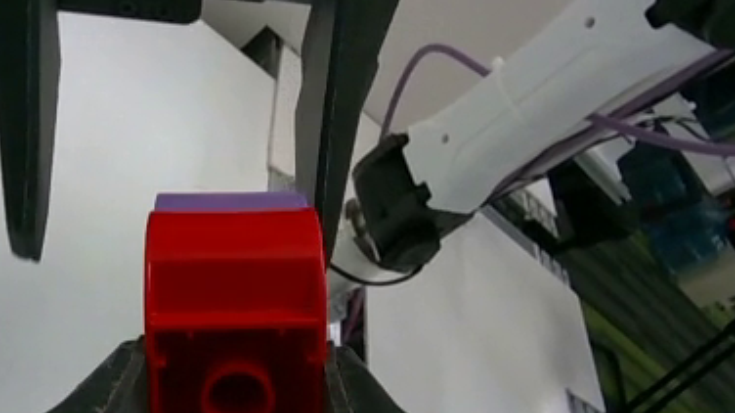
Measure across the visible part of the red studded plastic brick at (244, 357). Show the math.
Real size: about 3.1 cm
Edge pixels: (147, 357), (323, 357)
Apparent size = 323 - 147 = 176 px
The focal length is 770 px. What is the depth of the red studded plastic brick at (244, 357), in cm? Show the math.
Distance from the camera = focal length * real size / apparent size = 770 * 3.1 / 176 = 13.6 cm
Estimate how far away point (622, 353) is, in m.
3.530
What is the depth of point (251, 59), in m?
0.851
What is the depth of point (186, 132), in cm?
65.9
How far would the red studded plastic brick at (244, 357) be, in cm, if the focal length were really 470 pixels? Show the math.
Distance from the camera = focal length * real size / apparent size = 470 * 3.1 / 176 = 8.3 cm
